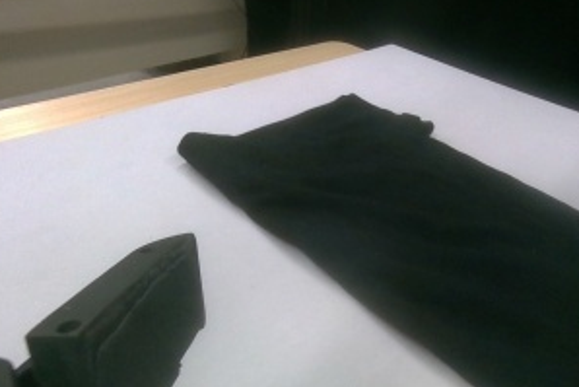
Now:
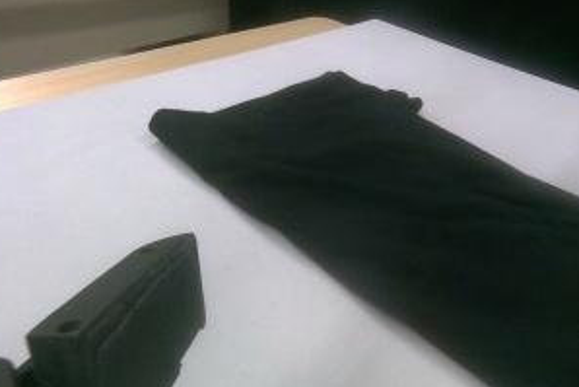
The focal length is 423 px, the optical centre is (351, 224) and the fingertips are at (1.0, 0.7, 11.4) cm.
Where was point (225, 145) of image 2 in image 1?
[249, 167]
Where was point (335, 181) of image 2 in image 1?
[352, 203]
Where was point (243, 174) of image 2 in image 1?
[267, 196]
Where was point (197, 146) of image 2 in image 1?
[223, 169]
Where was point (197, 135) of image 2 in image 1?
[223, 157]
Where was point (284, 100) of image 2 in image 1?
[304, 123]
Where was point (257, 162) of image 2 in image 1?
[279, 184]
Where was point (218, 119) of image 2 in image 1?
[242, 142]
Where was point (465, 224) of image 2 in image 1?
[473, 242]
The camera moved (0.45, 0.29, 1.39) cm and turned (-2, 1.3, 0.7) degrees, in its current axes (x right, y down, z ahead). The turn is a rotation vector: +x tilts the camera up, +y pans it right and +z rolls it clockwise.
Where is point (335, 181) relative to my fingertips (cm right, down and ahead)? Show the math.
Match in image 1: (352, 203)
Lens distortion: small
Corrected for the turn = (352, 203) rotated by (2, -1.3, -0.7) degrees = (342, 188)
Parallax in x = 342 - 335 = 7 px, too small to triangulate
Depth ~ 26.0 cm
Right of the camera = (x - centre x) * depth / focal length = (335 - 351) * 26.0 / 423 = -1.0 cm
Down from the camera = (y - centre y) * depth / focal length = (181 - 224) * 26.0 / 423 = -2.6 cm
Offset = (right, down, depth) - fingertips = (-1.0, -2.6, 26.0) - (1.0, 0.7, 11.4) = (-2.0, -3.3, 14.6) cm
If I closed now, would that point be between the fingertips? no
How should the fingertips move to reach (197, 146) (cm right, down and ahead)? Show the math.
Match in image 1: (223, 169)
Lens distortion: small
Corrected for the turn = (223, 169) rotated by (2, -1.3, -0.7) degrees = (211, 155)
Parallax in x = 211 - 197 = 14 px
Pixels from centre = 211 - 351 = -140 px
Depth = (focal length * move right - pixels from centre * move ahead) / parallax = (423 * 0.45 - (-140) * 1.39) / 14 = (190.35 - (-194.6)) / 14 = 384.95 / 14 = 27.5 cm
Right of the camera = (x - centre x) * depth / focal length = (197 - 351) * 27.5 / 423 = -10.0 cm
Down from the camera = (y - centre y) * depth / focal length = (146 - 224) * 27.5 / 423 = -5.1 cm
Offset = (right, down, depth) - fingertips = (-10.0, -5.1, 27.5) - (1.0, 0.7, 11.4) = (-11.0, -5.8, 16.1) cm
If I closed now, would that point be between the fingertips? no
